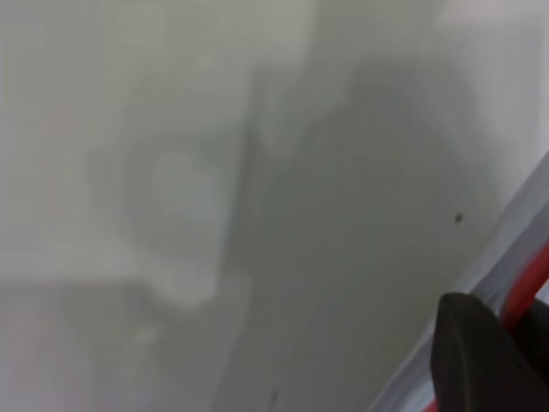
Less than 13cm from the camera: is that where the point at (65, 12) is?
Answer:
no
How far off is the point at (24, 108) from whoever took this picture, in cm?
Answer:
24.2
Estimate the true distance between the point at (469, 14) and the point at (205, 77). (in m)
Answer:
0.186
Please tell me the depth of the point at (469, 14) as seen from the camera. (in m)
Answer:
0.353
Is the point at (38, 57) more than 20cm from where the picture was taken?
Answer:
yes
